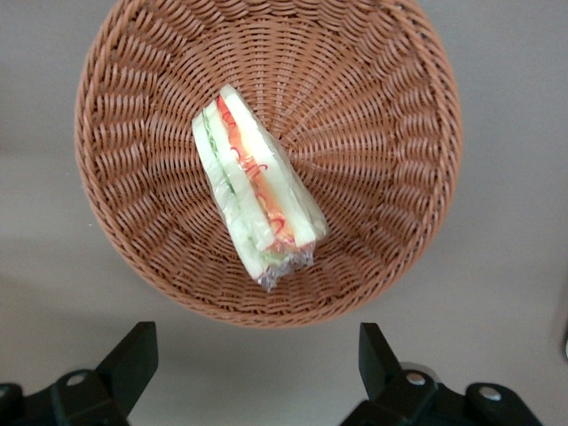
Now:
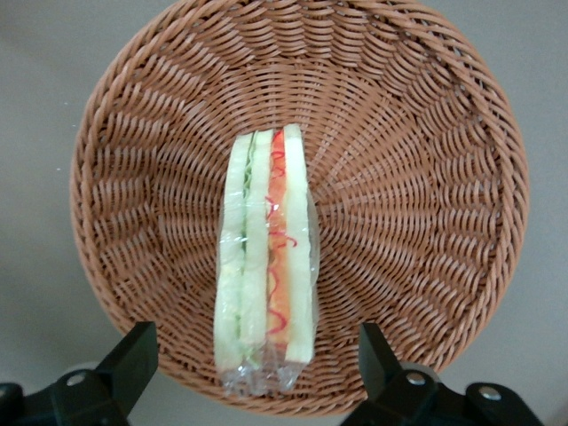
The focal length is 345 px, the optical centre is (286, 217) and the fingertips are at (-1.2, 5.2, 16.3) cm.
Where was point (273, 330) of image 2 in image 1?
[278, 230]
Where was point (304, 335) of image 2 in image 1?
[302, 223]
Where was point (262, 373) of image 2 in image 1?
[283, 262]
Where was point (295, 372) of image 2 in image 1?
[309, 250]
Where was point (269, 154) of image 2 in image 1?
[220, 118]
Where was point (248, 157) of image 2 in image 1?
[206, 129]
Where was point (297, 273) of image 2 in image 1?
[276, 184]
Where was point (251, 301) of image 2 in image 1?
[254, 221]
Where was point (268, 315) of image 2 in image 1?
[270, 224]
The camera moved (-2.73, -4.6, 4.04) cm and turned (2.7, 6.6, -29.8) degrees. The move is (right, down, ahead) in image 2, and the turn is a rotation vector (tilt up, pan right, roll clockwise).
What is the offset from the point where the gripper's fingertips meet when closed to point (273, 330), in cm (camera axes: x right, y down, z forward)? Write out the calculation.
In image 1: (278, 230)
Lens distortion: small
Corrected for the turn = (278, 230) rotated by (-2.7, -6.6, 29.8) degrees = (230, 230)
Disparity in y = 230 - 330 = -100 px
Pixels from centre = 230 - 217 = 13 px
Depth = (focal length * move down - pixels from centre * move ahead) / disparity = (345 * (-4.6) - 13 * 4.04) / (-100) = (-1587 - 52.52) / (-100) = -1639.52 / (-100) = 16.4 cm
Right of the camera = (x - centre x) * depth / focal length = (273 - 286) * 16.4 / 345 = -0.6 cm
Down from the camera = (y - centre y) * depth / focal length = (330 - 217) * 16.4 / 345 = 5.4 cm
Offset = (right, down, depth) - fingertips = (-0.6, 5.4, 16.4) - (-1.2, 5.2, 16.3) = (0.6, 0.2, 0.1) cm
Between the fingers? yes
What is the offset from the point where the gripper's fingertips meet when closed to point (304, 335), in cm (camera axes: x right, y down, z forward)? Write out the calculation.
In image 1: (302, 223)
Lens distortion: small
Corrected for the turn = (302, 223) rotated by (-2.7, -6.6, 29.8) degrees = (255, 236)
Disparity in y = 236 - 335 = -99 px
Pixels from centre = 236 - 217 = 19 px
Depth = (focal length * move down - pixels from centre * move ahead) / disparity = (345 * (-4.6) - 19 * 4.04) / (-99) = (-1587 - 76.76) / (-99) = -1663.76 / (-99) = 16.8 cm
Right of the camera = (x - centre x) * depth / focal length = (304 - 286) * 16.8 / 345 = 0.9 cm
Down from the camera = (y - centre y) * depth / focal length = (335 - 217) * 16.8 / 345 = 5.7 cm
Offset = (right, down, depth) - fingertips = (0.9, 5.7, 16.8) - (-1.2, 5.2, 16.3) = (2.1, 0.5, 0.5) cm
Between the fingers? maybe
